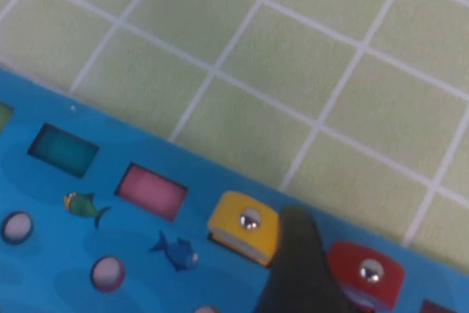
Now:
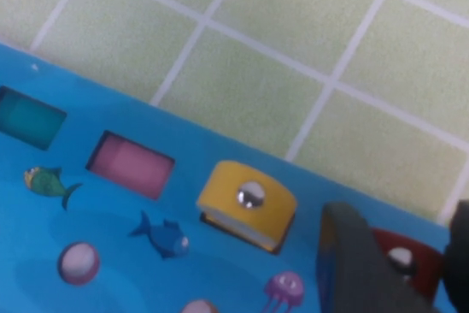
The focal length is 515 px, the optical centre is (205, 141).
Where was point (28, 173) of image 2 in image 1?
[67, 197]
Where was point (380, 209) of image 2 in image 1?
[355, 232]
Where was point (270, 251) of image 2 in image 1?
[264, 266]
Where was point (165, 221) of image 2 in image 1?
[179, 239]
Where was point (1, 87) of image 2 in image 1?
[44, 124]
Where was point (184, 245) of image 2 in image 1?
[194, 259]
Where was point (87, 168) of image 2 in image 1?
[115, 193]
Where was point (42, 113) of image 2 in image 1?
[78, 147]
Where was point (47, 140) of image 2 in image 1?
[82, 170]
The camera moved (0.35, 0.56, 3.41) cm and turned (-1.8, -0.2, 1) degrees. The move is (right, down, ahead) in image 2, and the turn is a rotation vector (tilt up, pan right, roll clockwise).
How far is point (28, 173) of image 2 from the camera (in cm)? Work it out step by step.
Match in image 1: (67, 197)
Lens distortion: small
Corrected for the turn = (67, 197) rotated by (1.8, 0.2, -1) degrees = (70, 183)
Shift in x = 70 - 28 = 42 px
Pixels from centre = 70 - 205 = -135 px
Depth = (focal length * move right - pixels from centre * move ahead) / shift = (515 * 0.35 - (-135) * 3.41) / 42 = (180.25 - (-460.35)) / 42 = 640.6 / 42 = 15.3 cm
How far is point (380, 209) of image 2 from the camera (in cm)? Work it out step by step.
Match in image 1: (355, 232)
Lens distortion: small
Corrected for the turn = (355, 232) rotated by (1.8, 0.2, -1) degrees = (358, 213)
Shift in x = 358 - 380 = -22 px
Pixels from centre = 358 - 205 = 153 px
Depth = (focal length * move right - pixels from centre * move ahead) / shift = (515 * 0.35 - 153 * 3.41) / (-22) = (180.25 - 521.73) / (-22) = -341.48 / (-22) = 15.5 cm
